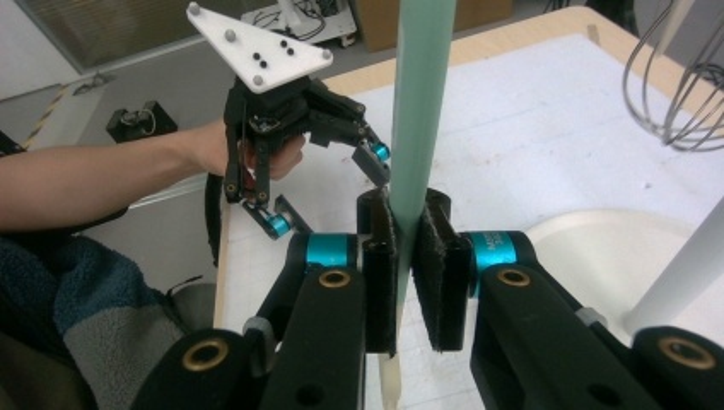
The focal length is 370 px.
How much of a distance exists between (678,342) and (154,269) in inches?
57.31

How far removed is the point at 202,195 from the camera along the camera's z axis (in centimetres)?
145.4

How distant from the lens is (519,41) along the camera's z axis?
554 mm

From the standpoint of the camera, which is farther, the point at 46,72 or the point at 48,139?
the point at 46,72

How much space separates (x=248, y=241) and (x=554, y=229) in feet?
0.975

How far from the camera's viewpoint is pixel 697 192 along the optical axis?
0.322 m

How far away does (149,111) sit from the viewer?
1.610m

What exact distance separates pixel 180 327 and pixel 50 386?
4.53 inches

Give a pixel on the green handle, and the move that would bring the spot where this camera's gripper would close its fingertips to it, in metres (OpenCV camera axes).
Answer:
(417, 103), offset (0.002, -0.027, -0.038)

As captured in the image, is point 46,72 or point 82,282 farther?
point 46,72

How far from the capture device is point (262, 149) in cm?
28.2

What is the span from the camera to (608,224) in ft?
1.013

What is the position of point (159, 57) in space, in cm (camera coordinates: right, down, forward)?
(-131.1, -94.7, 238.1)

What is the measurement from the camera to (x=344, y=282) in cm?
6.8

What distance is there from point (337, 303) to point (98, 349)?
379mm

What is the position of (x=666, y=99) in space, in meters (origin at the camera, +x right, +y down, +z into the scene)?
(0.331, -0.113, 0.400)

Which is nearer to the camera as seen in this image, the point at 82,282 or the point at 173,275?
the point at 82,282

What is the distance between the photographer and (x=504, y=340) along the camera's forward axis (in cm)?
6.1
